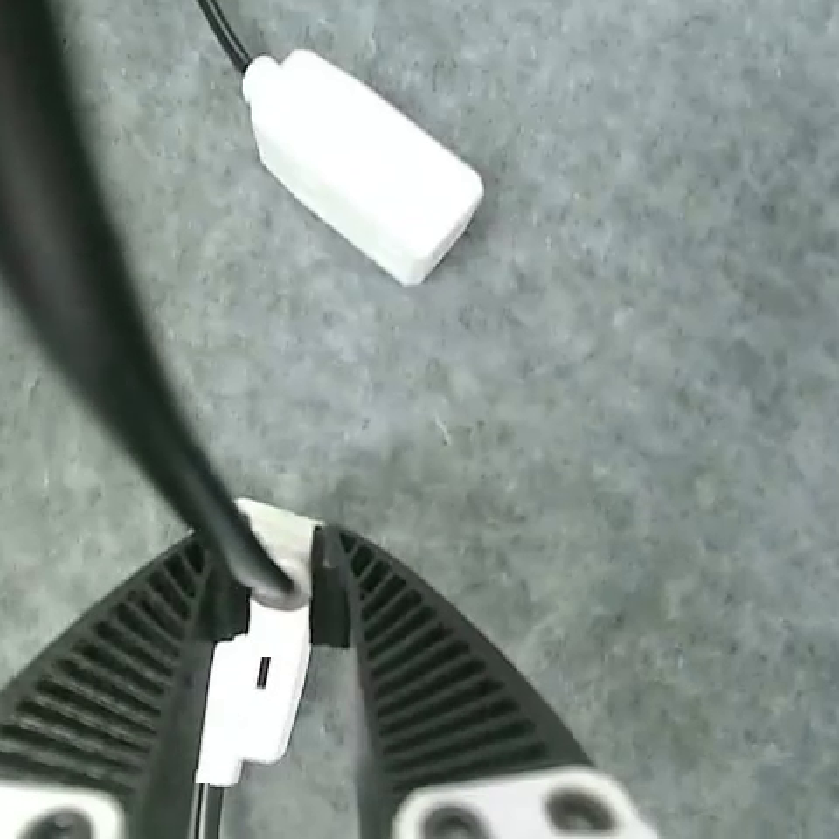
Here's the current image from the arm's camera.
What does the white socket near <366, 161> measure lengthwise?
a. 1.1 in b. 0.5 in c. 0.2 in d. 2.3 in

d

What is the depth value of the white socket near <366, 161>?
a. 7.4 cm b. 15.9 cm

b

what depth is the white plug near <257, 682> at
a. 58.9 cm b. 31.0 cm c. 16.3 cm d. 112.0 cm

c

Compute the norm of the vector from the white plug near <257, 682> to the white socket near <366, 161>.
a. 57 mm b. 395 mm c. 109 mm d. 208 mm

c

